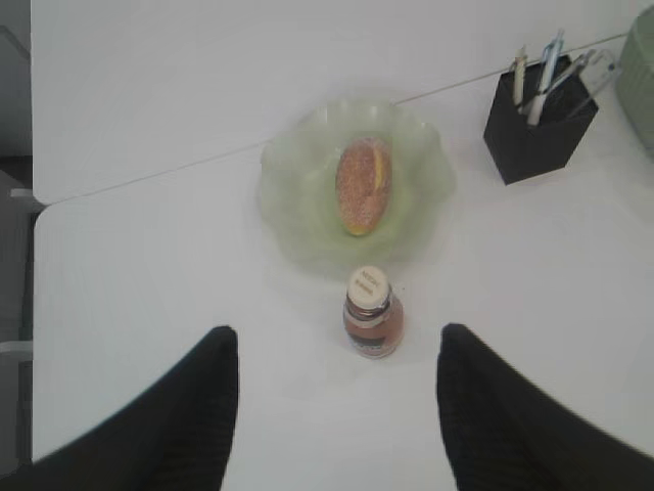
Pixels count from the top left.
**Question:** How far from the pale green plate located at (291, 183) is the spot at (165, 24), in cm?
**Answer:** Roughly 35.8 cm.

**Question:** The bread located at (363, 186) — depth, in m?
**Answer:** Roughly 0.539 m.

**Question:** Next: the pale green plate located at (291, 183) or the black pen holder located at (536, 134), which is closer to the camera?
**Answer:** The black pen holder, by the look of it.

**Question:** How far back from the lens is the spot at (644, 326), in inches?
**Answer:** That's 19.8 in.

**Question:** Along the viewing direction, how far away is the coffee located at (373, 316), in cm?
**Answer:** Its depth is about 41.3 cm.

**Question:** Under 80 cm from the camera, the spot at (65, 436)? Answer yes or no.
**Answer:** Yes.

